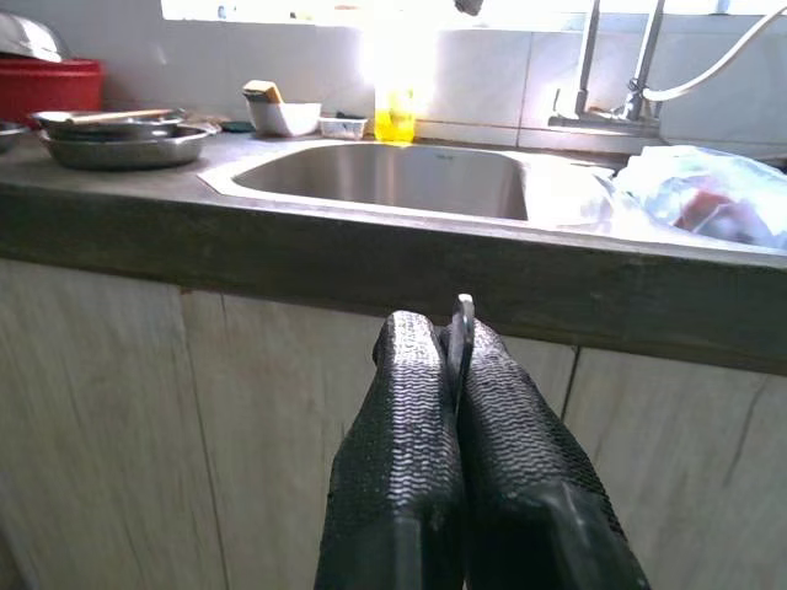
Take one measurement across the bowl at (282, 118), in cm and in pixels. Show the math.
Real size ~ 11.3 cm
Endpoints: (251, 117), (318, 120)
Size in pixels = sqrt((318 - 251)**2 + (120 - 117)**2) = 67 px
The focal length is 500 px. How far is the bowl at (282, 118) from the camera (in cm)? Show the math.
Depth = focal length * real size / size in pixels = 500 * 11.3 / 67 = 84.3 cm
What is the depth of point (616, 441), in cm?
45.2
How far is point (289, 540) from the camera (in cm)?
63.1
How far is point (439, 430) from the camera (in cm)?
6.3
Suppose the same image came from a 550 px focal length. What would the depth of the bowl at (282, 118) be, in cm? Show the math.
Depth = focal length * real size / size in pixels = 550 * 11.3 / 67 = 92.8 cm
